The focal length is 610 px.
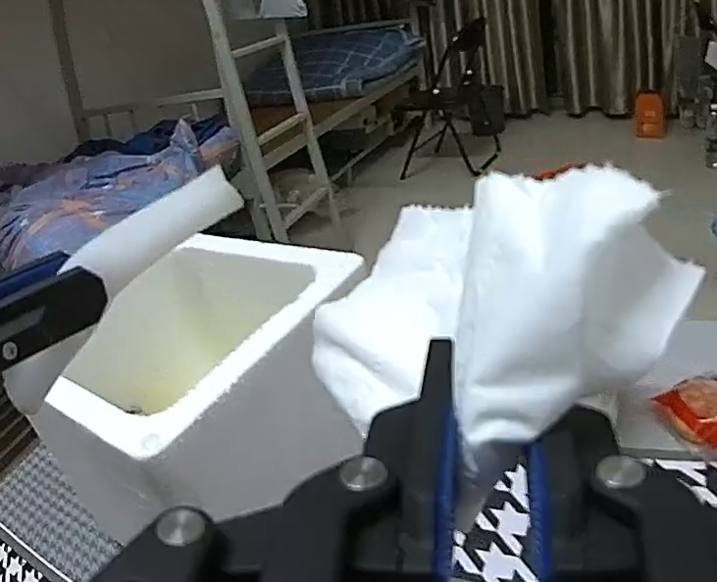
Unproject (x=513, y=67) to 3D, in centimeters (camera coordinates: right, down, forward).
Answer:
(95.8, -141.7, 353.1)

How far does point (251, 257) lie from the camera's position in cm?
38.1

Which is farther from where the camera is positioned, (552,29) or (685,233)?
(552,29)

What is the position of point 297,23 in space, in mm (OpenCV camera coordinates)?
(-480, -1817, 3867)

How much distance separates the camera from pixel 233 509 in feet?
0.892

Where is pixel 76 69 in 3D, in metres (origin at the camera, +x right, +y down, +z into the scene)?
(-1.356, -0.943, 2.433)

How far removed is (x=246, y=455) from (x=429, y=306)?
16.5cm

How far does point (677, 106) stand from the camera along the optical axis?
3.035 meters

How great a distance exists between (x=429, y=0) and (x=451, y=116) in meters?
0.801

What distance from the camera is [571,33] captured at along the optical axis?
325.6 centimetres

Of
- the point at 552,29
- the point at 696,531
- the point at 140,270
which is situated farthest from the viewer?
the point at 552,29

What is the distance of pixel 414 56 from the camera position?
11.454 ft

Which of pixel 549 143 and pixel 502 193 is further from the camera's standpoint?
pixel 549 143

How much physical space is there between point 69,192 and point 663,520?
170.4 centimetres

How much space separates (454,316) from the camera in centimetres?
14.0

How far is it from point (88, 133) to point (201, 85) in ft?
2.860

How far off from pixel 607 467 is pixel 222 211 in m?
0.149

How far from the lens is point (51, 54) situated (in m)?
2.295

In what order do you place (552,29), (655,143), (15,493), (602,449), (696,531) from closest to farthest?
(696,531) → (602,449) → (15,493) → (655,143) → (552,29)

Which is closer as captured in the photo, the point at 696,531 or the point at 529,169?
the point at 696,531

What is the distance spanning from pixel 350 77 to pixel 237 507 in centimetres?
310.0

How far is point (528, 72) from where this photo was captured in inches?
138.15

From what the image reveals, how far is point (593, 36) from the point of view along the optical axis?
3.212 metres
